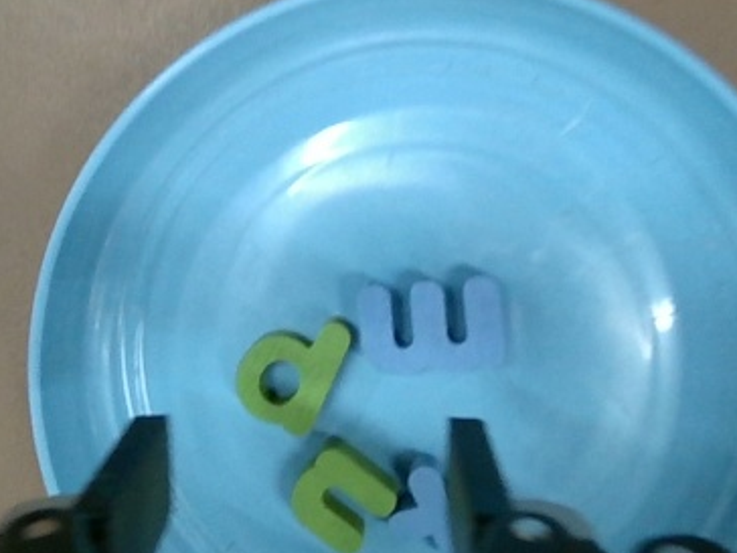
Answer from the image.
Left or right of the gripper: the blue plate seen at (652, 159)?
right
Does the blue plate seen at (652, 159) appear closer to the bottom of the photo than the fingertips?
no
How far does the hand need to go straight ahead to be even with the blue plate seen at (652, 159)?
approx. 4 centimeters
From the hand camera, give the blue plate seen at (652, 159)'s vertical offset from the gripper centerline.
up: 7 centimeters
